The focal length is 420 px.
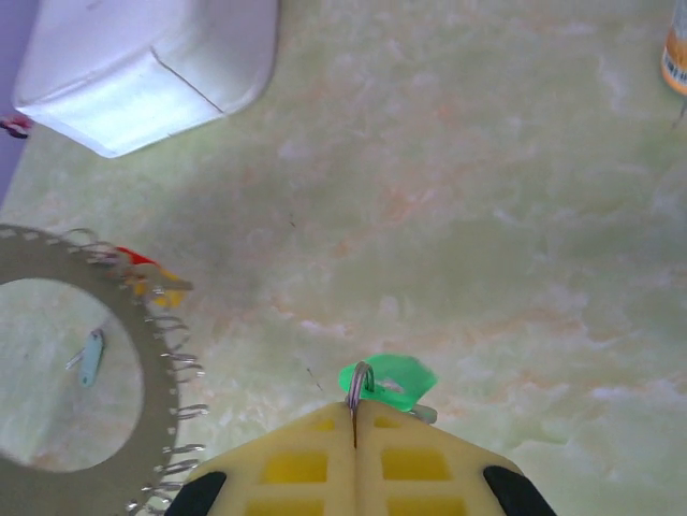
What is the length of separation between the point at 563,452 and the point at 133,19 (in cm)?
43.1

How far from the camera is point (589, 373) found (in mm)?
208

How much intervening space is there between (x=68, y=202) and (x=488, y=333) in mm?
495

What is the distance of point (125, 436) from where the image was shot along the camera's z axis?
0.341m

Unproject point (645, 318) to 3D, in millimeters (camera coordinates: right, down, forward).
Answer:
(148, 30, 204)

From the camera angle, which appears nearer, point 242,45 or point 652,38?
point 652,38

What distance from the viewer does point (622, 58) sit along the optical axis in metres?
0.244

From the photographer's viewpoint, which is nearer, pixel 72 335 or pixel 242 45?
pixel 242 45

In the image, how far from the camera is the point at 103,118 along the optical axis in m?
0.398

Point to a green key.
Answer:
[392,378]

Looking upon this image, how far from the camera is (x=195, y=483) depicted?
0.200 ft

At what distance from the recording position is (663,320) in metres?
0.201

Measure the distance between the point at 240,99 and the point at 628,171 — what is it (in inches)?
12.15

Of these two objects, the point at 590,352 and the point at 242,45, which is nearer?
the point at 590,352

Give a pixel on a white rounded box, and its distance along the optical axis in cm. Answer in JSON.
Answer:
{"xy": [150, 54], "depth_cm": 32.6}

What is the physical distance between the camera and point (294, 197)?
0.331 m

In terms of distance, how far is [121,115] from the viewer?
1.287 ft

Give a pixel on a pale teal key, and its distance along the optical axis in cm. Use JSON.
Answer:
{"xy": [91, 357], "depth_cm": 38.7}

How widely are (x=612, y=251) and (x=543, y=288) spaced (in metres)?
0.039

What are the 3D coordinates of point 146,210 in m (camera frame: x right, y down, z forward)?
(-0.200, -0.048, 0.415)
